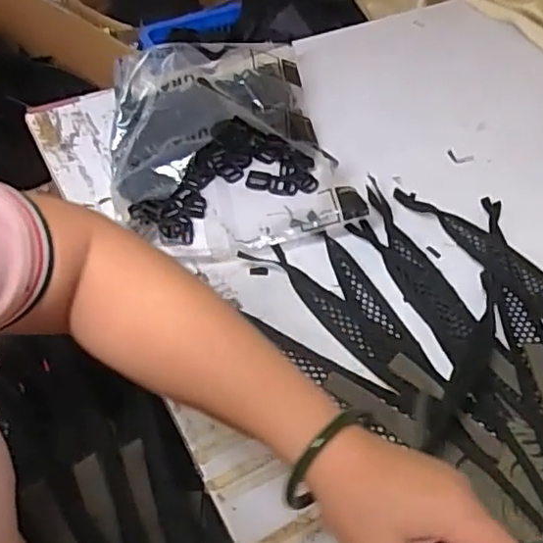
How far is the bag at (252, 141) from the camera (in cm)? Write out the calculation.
Endpoints: (113, 205), (367, 205)
Real size ~ 30.5 cm
Size in the image = 367 - 113 = 254 px
Focal length ~ 610 px
Depth = focal length * real size / size in the image = 610 * 30.5 / 254 = 73.2 cm
